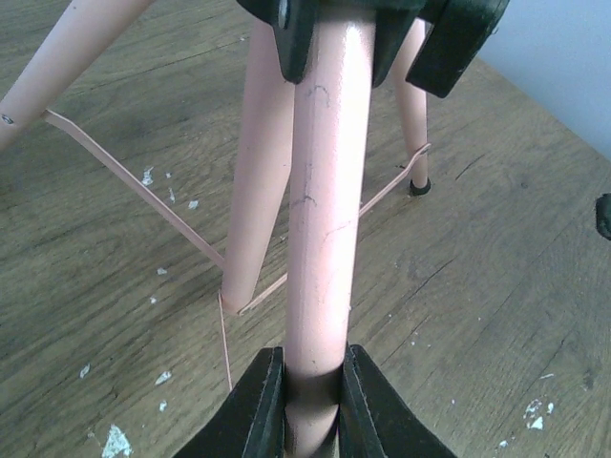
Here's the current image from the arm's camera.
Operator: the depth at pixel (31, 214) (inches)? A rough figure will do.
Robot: Around 11 inches.
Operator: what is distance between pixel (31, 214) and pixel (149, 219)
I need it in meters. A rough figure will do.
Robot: Just about 0.08 meters.
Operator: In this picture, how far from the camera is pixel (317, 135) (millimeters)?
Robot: Approximately 69 millimeters.
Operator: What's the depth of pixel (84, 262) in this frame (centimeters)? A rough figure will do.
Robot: Its depth is about 27 centimeters.
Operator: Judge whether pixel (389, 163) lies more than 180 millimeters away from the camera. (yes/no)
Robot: yes
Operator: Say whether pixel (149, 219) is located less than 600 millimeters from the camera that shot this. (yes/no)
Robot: yes
